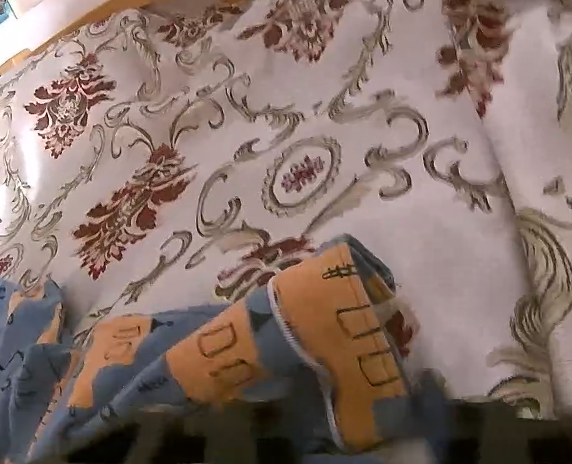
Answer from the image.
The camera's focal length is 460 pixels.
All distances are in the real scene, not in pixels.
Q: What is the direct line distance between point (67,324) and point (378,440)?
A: 10.8 inches.
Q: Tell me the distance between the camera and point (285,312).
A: 6.4 inches.
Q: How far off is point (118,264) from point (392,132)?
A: 9.6 inches.
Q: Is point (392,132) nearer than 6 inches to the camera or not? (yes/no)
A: No.
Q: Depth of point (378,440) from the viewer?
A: 5.8 inches.
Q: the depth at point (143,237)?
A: 15.3 inches.
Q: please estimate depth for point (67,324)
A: 13.0 inches.
